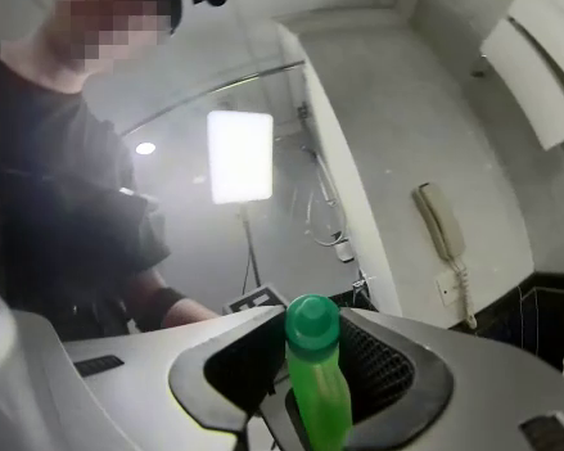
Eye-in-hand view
What's the depth to pixel column 375, row 213?
Approximately 48.6 centimeters.
Pixel column 491, row 193 to pixel column 373, row 89, how far?
Approximately 54.4 centimeters.
What's the distance to pixel column 477, row 193 from the camera position?
Approximately 42.3 centimeters.
From this vantage point, how far off is pixel column 194, row 103?
Approximately 93.8 centimeters.
Along the viewing direction, how far away is pixel column 491, row 193?
Approximately 41.0 centimeters.
Please tell me the depth of pixel column 422, row 267 as seen from the camera.
Approximately 44.7 centimeters.
Find the depth of pixel column 373, row 89.
Approximately 51.7 centimeters.
